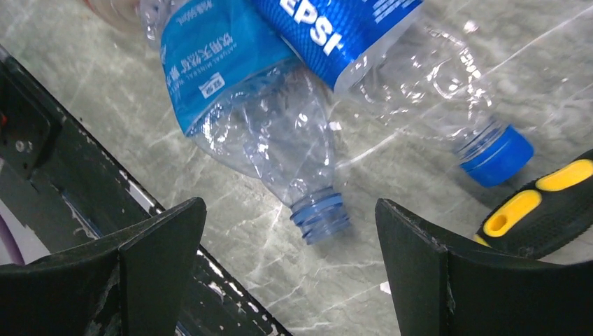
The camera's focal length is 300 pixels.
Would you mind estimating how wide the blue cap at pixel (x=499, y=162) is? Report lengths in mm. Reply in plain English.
The blue cap at pixel (x=499, y=162) measures 17 mm across.
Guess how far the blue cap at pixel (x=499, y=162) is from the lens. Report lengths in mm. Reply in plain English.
The distance between the lens and the blue cap at pixel (x=499, y=162) is 141 mm.
